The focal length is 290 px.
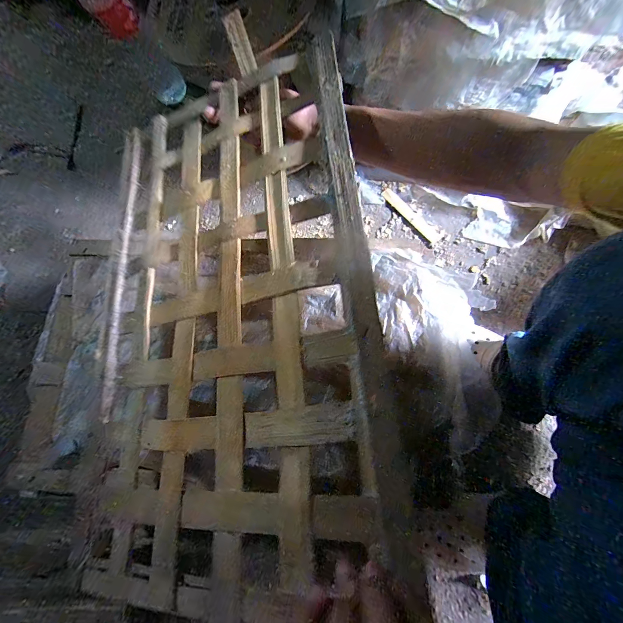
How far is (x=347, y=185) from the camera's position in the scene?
0.28 meters

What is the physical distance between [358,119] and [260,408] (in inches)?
13.59

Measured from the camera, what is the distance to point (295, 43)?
0.41 metres

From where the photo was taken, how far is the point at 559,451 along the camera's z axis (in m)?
0.43

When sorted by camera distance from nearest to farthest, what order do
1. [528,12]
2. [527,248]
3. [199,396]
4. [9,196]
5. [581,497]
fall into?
[199,396], [528,12], [581,497], [527,248], [9,196]

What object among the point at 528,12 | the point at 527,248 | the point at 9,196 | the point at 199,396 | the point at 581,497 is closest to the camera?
the point at 199,396

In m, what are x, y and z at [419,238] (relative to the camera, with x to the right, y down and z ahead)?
(0.225, -0.154, 0.608)

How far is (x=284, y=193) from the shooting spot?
0.30 m

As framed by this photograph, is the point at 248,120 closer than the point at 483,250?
Yes

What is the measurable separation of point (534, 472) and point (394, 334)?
14.82 inches

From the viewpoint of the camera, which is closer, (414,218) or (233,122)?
(233,122)

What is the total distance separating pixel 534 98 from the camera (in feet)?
1.58

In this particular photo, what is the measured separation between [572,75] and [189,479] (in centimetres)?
99.4

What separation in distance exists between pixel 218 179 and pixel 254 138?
0.06 metres

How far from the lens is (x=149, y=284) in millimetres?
347

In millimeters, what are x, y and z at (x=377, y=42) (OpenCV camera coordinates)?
(94, -385, 416)

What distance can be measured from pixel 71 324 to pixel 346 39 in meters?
0.57

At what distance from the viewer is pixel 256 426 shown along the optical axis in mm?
254

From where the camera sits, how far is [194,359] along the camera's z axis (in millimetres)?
294

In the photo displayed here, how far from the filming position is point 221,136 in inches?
14.45

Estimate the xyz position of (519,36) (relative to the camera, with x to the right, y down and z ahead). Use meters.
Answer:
(0.255, -0.337, 0.355)

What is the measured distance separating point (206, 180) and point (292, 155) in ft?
0.38

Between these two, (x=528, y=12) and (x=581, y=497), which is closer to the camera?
(x=528, y=12)
